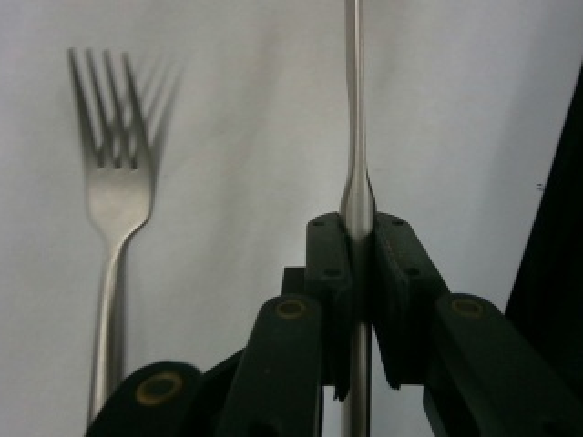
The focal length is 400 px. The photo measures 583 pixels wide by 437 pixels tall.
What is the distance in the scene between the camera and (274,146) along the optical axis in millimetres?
153

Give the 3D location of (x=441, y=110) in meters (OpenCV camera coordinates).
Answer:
(0.061, -0.044, 0.155)

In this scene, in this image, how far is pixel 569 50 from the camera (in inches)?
6.24

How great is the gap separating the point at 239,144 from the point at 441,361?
4.39 inches

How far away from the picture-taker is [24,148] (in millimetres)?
150

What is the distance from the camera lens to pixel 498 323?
6.1 cm

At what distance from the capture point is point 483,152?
0.155 metres

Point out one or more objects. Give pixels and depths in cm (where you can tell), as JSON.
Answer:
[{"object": "slim silver knife", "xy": [356, 110]}, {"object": "silver fork", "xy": [113, 192], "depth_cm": 15.0}]

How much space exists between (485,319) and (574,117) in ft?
0.611

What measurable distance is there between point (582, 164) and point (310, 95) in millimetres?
148

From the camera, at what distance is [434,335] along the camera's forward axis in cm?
6.6

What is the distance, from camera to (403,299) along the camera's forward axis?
7.1 centimetres

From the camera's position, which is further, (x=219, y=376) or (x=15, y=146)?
(x=15, y=146)

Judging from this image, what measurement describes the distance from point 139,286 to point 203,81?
3.17 inches

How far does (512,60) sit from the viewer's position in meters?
0.158

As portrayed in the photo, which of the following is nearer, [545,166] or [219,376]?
[219,376]

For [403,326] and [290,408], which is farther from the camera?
[403,326]

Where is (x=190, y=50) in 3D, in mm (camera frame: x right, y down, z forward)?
(-38, -65, 154)
